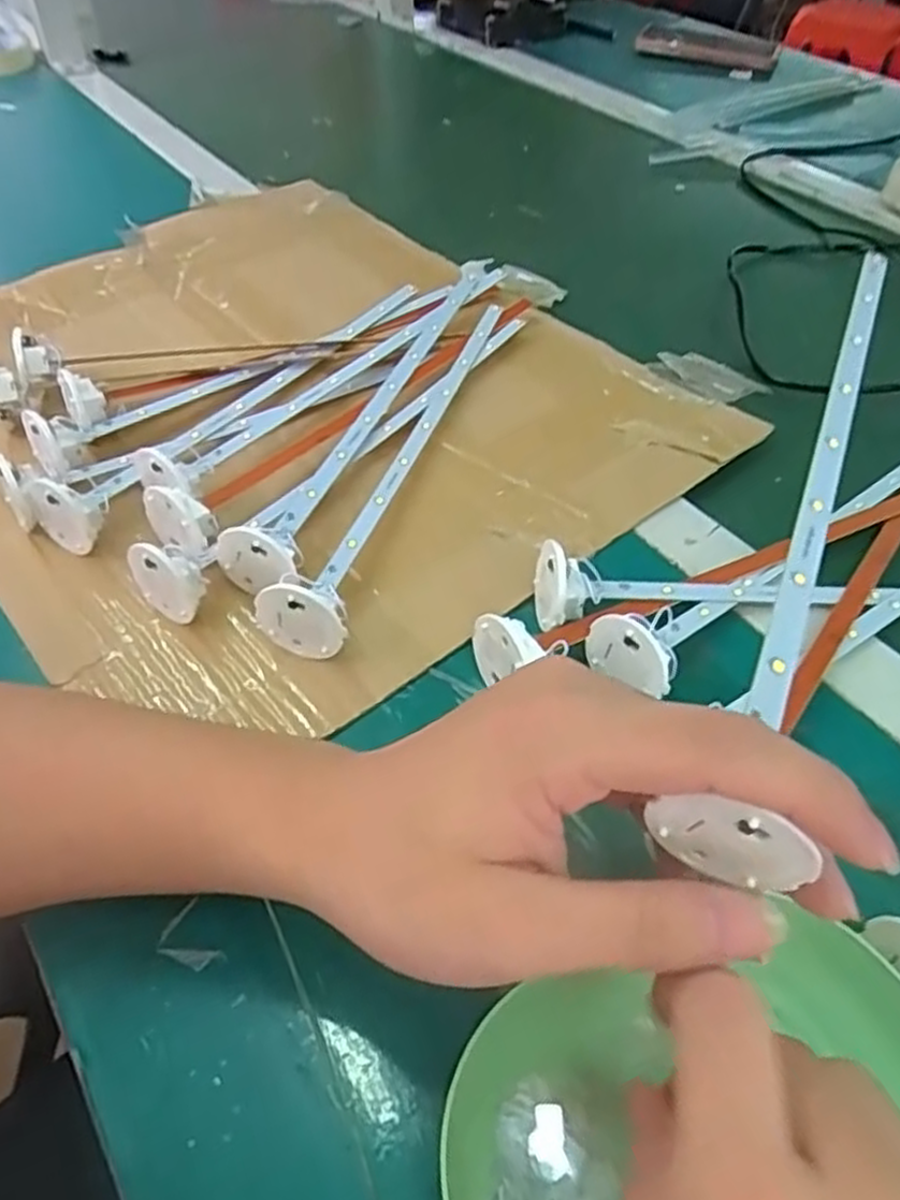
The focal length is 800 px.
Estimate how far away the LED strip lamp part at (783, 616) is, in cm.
26.5
